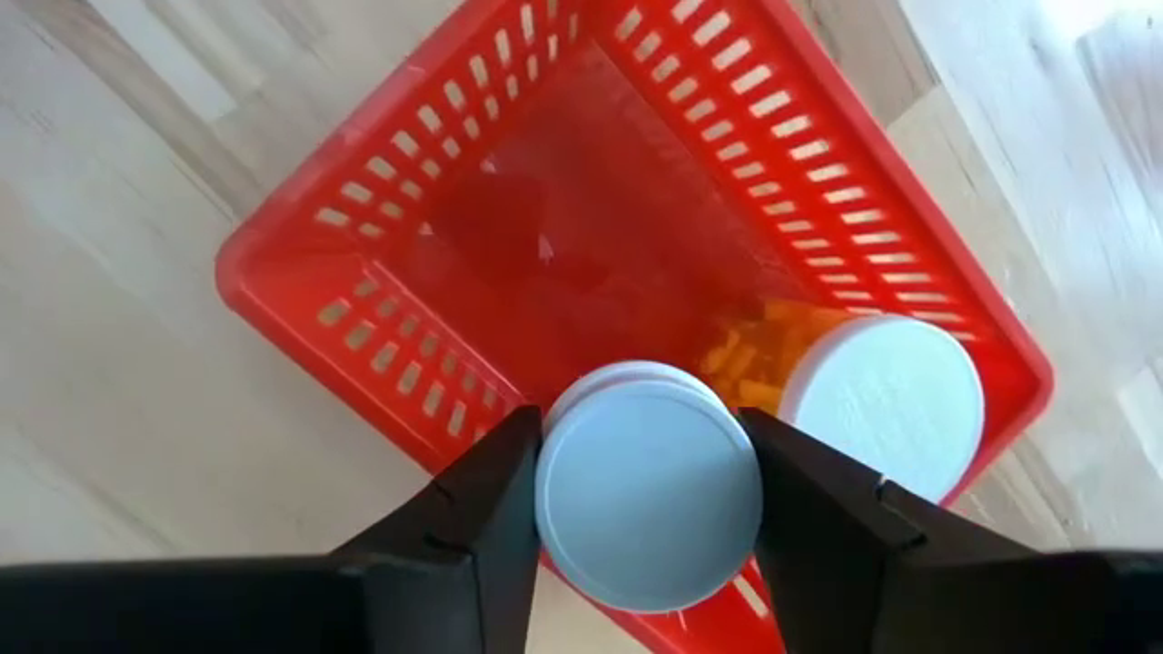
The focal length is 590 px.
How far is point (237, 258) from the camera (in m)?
0.11
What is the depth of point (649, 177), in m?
0.17
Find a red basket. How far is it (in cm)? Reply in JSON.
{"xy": [615, 169], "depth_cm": 17.0}
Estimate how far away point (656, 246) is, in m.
0.18
